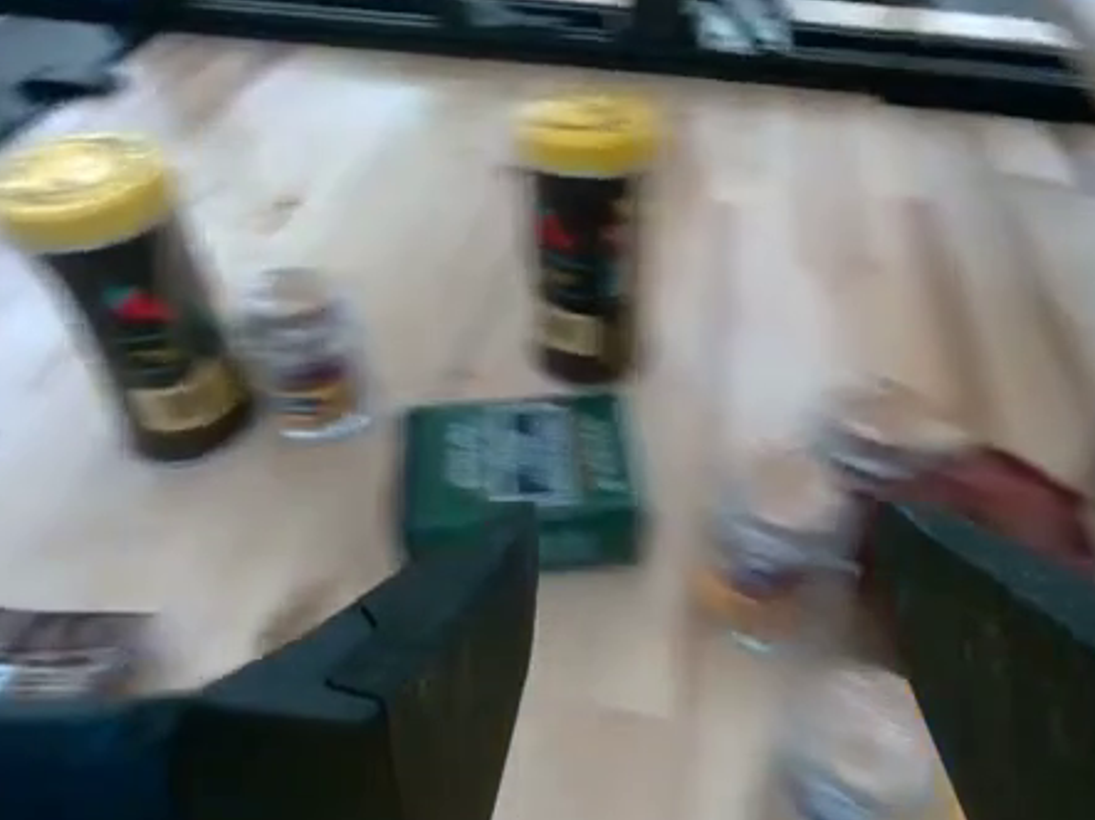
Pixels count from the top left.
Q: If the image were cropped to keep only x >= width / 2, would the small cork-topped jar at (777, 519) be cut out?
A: No.
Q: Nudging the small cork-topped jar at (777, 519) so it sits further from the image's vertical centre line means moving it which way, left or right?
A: Right.
